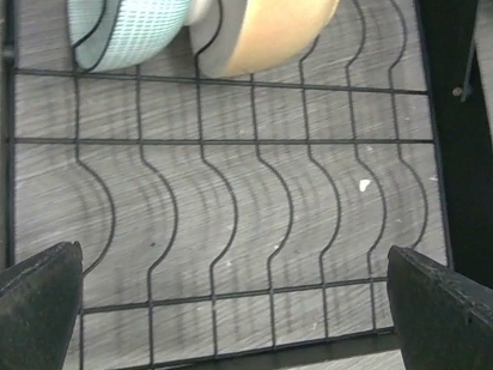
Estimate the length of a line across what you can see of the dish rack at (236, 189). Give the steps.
True size ≈ 28.7 cm
Opposite edges: (1, 151), (490, 143)
Apparent size = √((490 - 1)² + (151 - 143)²) = 489 px
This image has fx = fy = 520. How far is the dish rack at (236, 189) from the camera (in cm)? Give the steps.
Depth = focal length × true size / apparent size = 520 × 28.7 / 489 = 30.5 cm
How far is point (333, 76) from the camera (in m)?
0.351
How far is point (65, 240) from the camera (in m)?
0.286
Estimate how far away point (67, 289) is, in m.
0.136
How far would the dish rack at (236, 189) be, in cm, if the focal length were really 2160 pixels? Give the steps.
Depth = focal length × true size / apparent size = 2160 × 28.7 / 489 = 126.8 cm
